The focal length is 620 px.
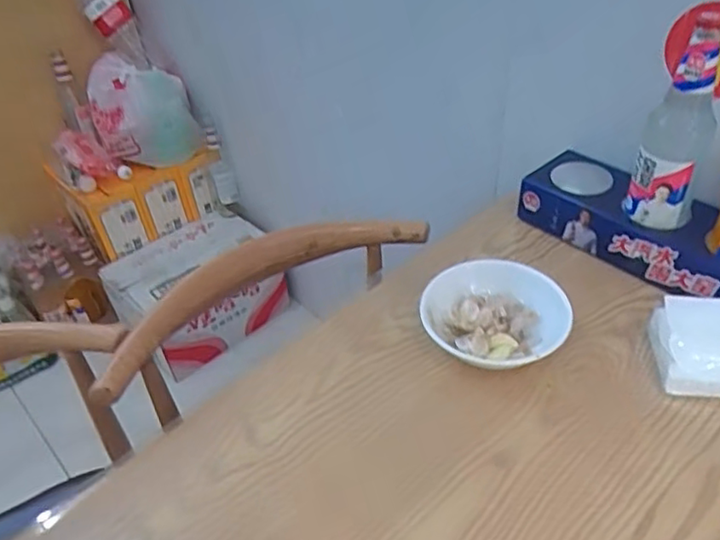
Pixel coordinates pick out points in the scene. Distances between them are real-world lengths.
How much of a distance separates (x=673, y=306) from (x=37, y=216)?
56.92 inches

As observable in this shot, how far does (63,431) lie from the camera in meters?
1.527

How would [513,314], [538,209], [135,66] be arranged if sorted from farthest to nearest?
[135,66]
[538,209]
[513,314]

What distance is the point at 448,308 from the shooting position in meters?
0.667

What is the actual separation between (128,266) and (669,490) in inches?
50.99

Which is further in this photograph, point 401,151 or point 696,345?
point 401,151

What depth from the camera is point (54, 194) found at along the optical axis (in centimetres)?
148.1

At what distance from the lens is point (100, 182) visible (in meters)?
1.451

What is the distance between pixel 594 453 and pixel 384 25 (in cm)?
107.0

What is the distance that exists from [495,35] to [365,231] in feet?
2.685

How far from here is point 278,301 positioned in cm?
163.7

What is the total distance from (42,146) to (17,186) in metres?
0.133

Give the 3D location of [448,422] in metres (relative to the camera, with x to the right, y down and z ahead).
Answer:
(0.084, 0.144, 0.592)

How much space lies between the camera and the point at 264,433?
59.4cm

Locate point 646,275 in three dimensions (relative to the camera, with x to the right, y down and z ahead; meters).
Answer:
(0.319, 0.006, 0.694)

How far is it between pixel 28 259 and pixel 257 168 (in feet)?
2.011

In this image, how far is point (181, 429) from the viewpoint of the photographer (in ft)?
2.018

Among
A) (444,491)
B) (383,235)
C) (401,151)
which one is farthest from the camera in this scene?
(401,151)

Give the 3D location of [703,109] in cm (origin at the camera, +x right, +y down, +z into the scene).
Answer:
(34.4, -16.1, 62.3)

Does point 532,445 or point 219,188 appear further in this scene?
point 219,188

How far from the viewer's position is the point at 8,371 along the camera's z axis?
1.506 metres

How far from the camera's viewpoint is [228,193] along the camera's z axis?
1.643 metres

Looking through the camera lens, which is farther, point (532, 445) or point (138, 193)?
point (138, 193)
